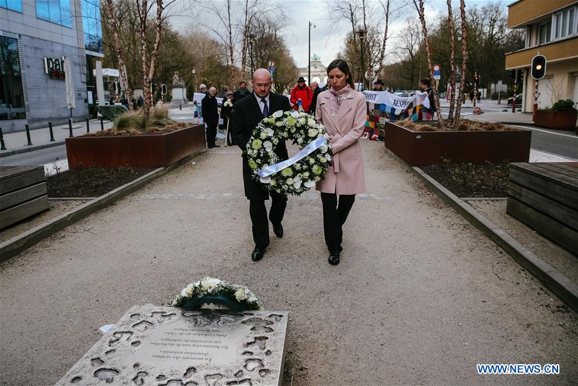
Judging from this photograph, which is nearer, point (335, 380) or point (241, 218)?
point (335, 380)

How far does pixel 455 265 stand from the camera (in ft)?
17.3

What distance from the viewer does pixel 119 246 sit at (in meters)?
6.21

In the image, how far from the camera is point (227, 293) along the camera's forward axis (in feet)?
11.5

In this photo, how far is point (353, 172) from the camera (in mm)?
5215

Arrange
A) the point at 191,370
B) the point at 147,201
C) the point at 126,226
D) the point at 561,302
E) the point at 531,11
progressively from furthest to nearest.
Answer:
the point at 531,11 > the point at 147,201 > the point at 126,226 > the point at 561,302 > the point at 191,370

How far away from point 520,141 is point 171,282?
8.56 metres

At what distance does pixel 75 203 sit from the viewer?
802 cm

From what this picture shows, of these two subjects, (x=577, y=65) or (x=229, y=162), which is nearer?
(x=229, y=162)

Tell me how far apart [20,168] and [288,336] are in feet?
17.6

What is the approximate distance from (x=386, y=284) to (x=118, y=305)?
8.29 ft

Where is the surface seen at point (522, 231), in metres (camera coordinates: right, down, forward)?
(2.88, 0.47, 6.05)

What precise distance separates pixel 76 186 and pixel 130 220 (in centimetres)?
246

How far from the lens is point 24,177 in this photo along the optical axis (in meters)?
6.84

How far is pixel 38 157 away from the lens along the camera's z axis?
655 inches

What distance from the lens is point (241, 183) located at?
10.3 m

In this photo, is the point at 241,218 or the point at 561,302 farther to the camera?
the point at 241,218

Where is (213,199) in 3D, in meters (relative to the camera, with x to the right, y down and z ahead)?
(-1.35, 0.12, 8.79)

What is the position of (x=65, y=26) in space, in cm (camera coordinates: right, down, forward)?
(-1528, -1141, 3359)

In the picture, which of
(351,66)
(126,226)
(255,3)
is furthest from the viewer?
(351,66)

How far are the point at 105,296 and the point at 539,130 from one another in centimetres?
2224

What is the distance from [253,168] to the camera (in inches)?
198

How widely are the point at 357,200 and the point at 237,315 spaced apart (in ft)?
17.3
